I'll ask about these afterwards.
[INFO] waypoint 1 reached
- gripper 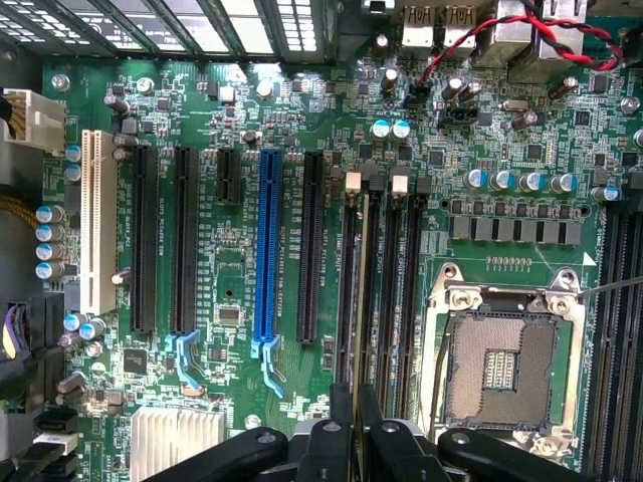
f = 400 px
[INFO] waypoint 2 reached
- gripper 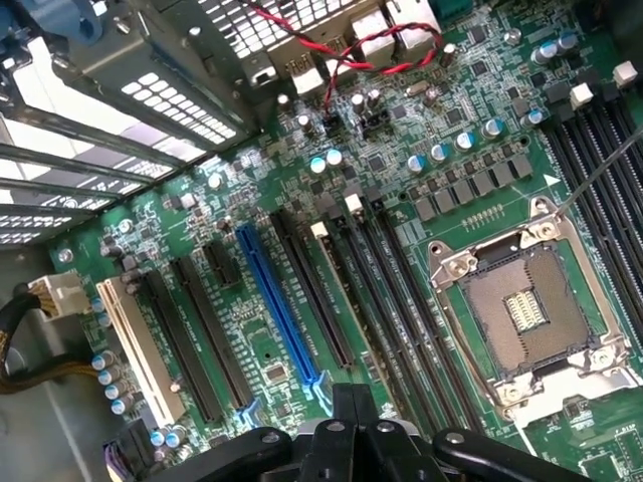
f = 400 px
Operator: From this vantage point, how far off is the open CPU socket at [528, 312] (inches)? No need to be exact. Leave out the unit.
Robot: 8
